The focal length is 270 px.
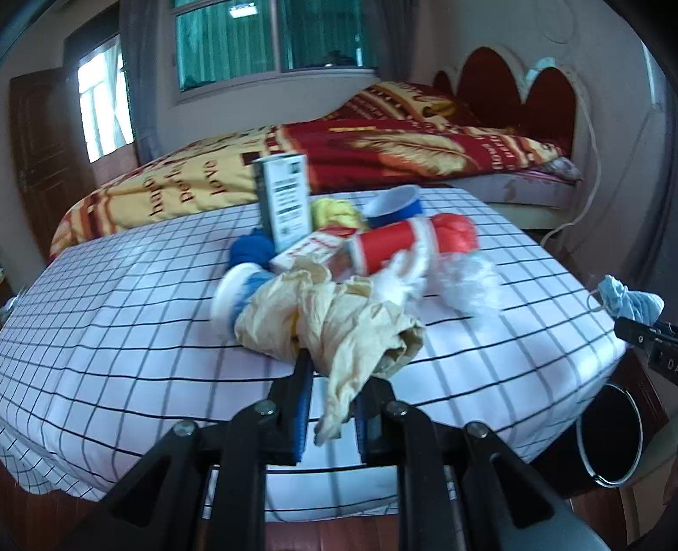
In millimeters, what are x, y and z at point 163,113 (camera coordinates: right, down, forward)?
(-1357, -1308, 1454)

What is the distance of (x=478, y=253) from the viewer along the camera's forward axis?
234mm

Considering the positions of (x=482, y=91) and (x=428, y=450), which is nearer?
(x=428, y=450)

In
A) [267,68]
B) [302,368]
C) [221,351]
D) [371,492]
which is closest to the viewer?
[302,368]

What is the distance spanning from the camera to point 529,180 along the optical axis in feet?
2.181

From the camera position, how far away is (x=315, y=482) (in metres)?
0.128

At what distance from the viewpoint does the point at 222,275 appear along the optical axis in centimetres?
31.7

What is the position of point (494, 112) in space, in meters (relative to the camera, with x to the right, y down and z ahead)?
(0.848, -0.892, 1.056)

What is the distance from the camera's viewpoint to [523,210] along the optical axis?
741 mm

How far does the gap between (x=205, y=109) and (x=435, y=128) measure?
5.392 feet

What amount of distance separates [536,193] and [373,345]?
3.140 ft

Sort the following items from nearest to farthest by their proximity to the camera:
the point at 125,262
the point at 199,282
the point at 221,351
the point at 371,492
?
the point at 371,492 → the point at 221,351 → the point at 199,282 → the point at 125,262

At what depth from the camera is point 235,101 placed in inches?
61.12

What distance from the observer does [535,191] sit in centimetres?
69.2

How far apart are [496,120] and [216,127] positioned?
185.8 centimetres

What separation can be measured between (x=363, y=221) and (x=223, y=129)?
1.876m

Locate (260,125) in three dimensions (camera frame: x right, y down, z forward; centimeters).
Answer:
(-56.5, -111.8, 167.7)

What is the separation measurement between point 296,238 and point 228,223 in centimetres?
20.6

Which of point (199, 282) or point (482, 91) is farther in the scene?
point (482, 91)

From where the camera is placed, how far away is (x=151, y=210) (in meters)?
0.529

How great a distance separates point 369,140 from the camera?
0.610 m

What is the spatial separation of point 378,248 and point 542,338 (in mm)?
192

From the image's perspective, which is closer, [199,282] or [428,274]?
[428,274]
